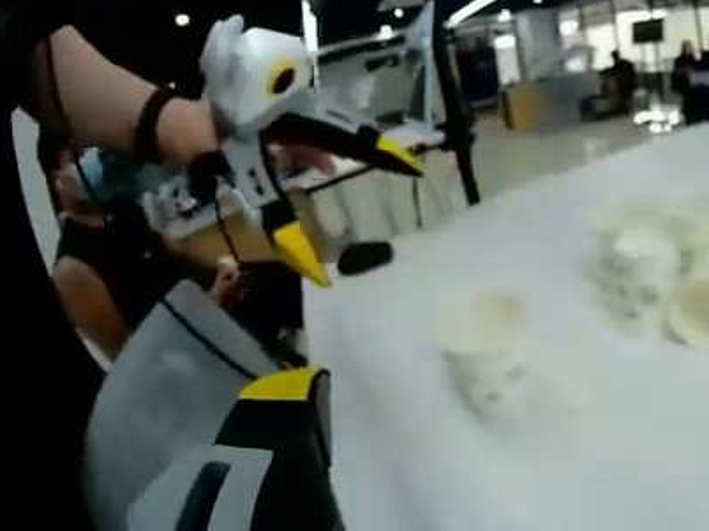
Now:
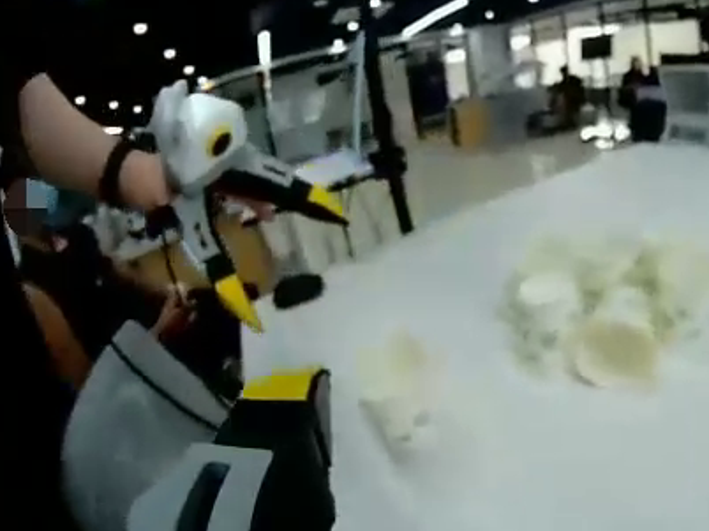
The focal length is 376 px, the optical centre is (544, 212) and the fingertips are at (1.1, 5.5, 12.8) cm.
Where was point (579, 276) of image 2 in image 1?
[674, 233]
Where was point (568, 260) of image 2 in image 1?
[660, 218]
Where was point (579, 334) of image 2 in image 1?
[676, 291]
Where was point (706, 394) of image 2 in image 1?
out of view
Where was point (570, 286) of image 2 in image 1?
[664, 243]
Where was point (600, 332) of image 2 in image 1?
[699, 289]
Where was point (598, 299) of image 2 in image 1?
[690, 259]
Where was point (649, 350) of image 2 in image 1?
out of view
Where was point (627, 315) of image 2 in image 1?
out of view
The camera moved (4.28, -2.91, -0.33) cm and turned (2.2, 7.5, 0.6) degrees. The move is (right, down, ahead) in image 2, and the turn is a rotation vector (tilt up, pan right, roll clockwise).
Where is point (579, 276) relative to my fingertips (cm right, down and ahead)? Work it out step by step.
Match in image 1: (674, 233)
Lens distortion: too large to triangulate
Depth by eye ≈ 36.2 cm
Right of the camera = (x − centre x) × depth / focal length = (579 − 544) × 36.2 / 376 = 3.4 cm
Down from the camera = (y − centre y) × depth / focal length = (276 − 212) × 36.2 / 376 = 6.2 cm
From the fingertips = (right, down, depth) − fingertips = (3.4, 6.2, 36.2) − (1.1, 5.5, 12.8) = (2.3, 0.7, 23.4) cm
Between the fingers? no
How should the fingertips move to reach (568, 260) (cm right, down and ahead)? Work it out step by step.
Match in image 1: (660, 218)
Lens distortion: too large to triangulate
Depth by eye ≈ 37.7 cm
Right of the camera = (x − centre x) × depth / focal length = (568 − 544) × 37.7 / 376 = 2.4 cm
Down from the camera = (y − centre y) × depth / focal length = (260 − 212) × 37.7 / 376 = 4.8 cm
From the fingertips = (right, down, depth) − fingertips = (2.4, 4.8, 37.7) − (1.1, 5.5, 12.8) = (1.3, -0.7, 24.9) cm
Between the fingers? no
